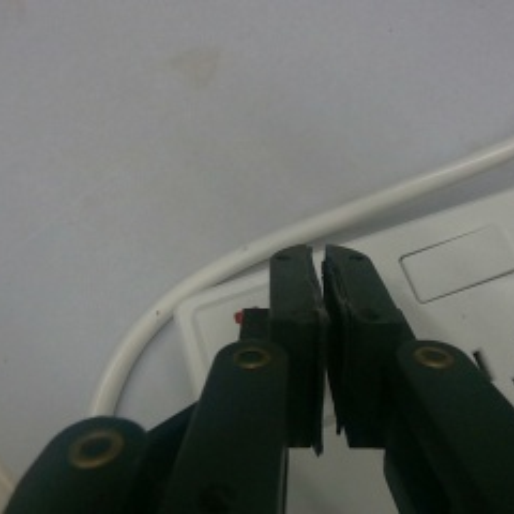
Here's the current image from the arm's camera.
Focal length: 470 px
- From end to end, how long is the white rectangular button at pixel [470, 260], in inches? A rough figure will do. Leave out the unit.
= 1
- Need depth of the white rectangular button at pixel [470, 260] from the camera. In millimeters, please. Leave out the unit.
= 126
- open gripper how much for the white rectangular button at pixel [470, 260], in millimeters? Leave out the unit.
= 13
